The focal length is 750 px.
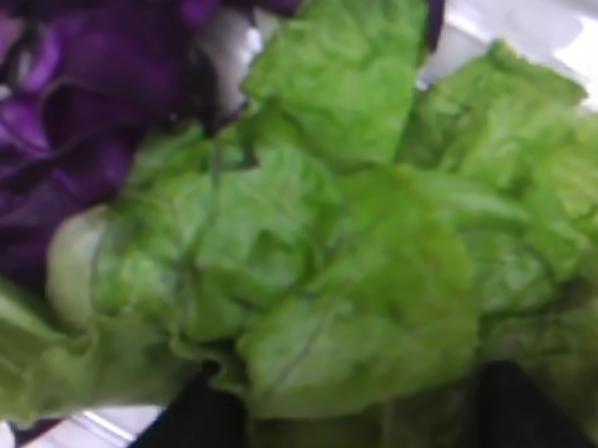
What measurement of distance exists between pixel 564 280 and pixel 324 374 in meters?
0.040

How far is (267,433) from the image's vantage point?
0.102 metres

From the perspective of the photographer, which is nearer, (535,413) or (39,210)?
(535,413)

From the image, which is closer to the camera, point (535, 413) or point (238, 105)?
point (535, 413)

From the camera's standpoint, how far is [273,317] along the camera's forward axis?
0.098m

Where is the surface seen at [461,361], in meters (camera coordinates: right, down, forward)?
(0.021, 0.018, 0.097)

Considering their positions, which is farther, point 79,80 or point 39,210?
point 39,210

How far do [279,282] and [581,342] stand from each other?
0.149 ft

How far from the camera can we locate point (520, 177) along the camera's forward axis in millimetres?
105

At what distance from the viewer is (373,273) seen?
9.3 cm

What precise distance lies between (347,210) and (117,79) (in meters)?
0.036

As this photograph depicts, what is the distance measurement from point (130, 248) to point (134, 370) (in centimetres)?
1.7

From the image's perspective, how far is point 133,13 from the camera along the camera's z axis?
0.353 feet

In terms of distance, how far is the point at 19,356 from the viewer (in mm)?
104

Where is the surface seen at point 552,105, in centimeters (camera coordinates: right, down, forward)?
(3.6, -1.7, 10.5)

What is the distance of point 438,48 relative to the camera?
0.117 metres

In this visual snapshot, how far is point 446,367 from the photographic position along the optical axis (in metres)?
0.096

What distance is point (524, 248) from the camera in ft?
0.350

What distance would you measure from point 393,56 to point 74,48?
0.144 feet

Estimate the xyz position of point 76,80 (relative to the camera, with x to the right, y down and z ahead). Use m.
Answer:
(-0.029, -0.019, 0.103)
